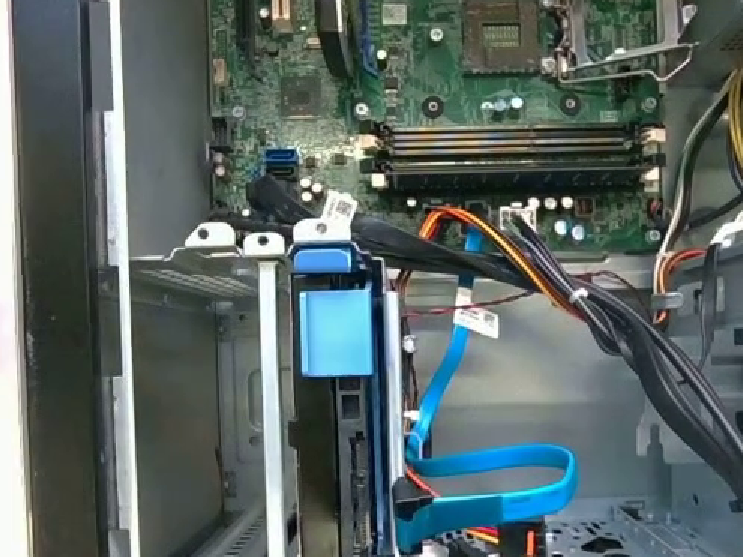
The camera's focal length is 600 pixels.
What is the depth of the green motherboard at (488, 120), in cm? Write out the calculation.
Physical size ≈ 24.0 cm
Edges: (213, 120), (661, 120)
Size in pixels = 661 - 213 = 448 px
Distance = focal length * physical size / size in pixels = 600 * 24.0 / 448 = 32.1 cm
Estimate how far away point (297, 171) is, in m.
0.319
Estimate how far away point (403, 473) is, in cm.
19.6
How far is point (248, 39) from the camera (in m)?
0.314
